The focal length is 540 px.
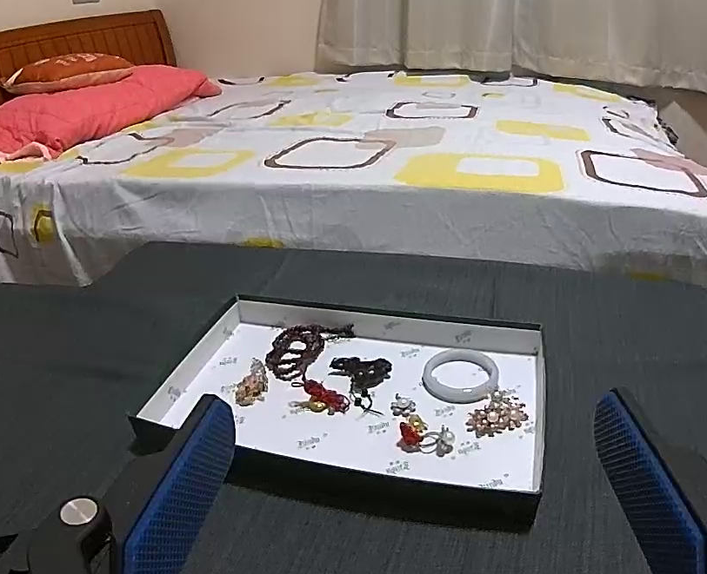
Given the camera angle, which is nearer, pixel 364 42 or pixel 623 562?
pixel 623 562

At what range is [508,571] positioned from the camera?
0.986 ft

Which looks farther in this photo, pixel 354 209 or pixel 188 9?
pixel 188 9

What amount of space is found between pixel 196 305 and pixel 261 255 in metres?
0.18

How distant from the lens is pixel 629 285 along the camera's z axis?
630 mm

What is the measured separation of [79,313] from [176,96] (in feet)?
4.12

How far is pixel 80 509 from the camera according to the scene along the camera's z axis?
7.7 centimetres

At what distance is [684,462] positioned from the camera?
79 mm

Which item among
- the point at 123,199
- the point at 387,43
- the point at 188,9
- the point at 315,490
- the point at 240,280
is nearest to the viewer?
the point at 315,490

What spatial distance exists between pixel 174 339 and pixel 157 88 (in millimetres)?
1344

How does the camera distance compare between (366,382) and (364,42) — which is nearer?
(366,382)

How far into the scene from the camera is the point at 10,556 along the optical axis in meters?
0.07

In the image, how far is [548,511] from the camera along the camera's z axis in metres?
0.34

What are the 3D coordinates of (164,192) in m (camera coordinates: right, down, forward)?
(-0.334, -0.162, 0.888)

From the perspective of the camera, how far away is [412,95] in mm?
1557

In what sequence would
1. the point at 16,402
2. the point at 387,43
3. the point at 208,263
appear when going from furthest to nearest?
the point at 387,43 → the point at 208,263 → the point at 16,402

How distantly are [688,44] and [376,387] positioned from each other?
1.90m

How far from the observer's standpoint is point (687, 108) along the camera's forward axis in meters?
1.71

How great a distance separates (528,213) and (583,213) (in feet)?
0.26

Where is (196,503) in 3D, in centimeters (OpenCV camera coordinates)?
(-3.2, 4.3, 9.7)

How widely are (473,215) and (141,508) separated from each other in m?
0.69

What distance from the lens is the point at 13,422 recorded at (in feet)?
1.45

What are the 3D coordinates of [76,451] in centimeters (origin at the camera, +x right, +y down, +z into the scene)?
(-25.0, 14.7, 41.6)
